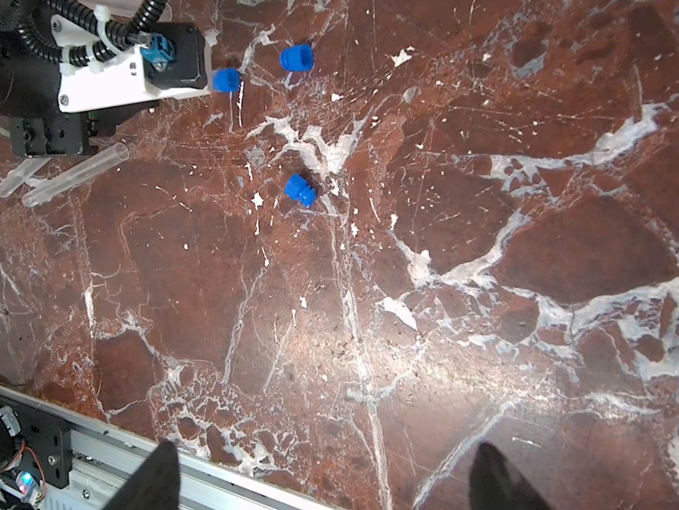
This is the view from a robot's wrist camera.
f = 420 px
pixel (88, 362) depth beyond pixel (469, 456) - 13.4 cm
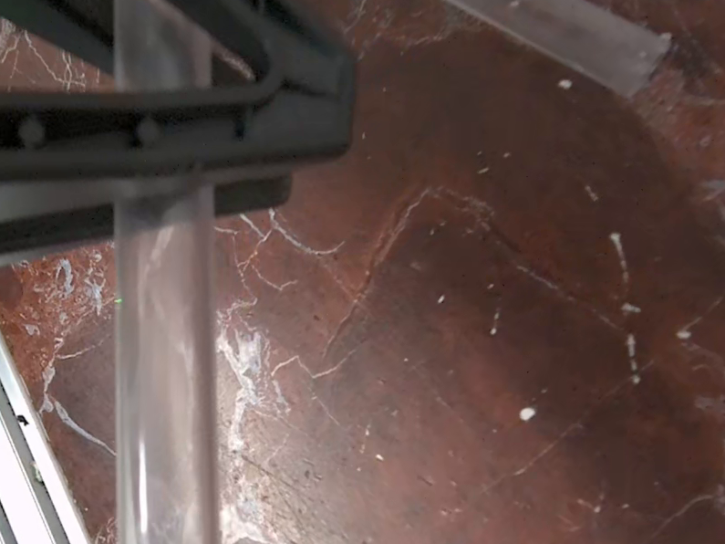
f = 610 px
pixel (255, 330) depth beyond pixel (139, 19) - 15.5 cm
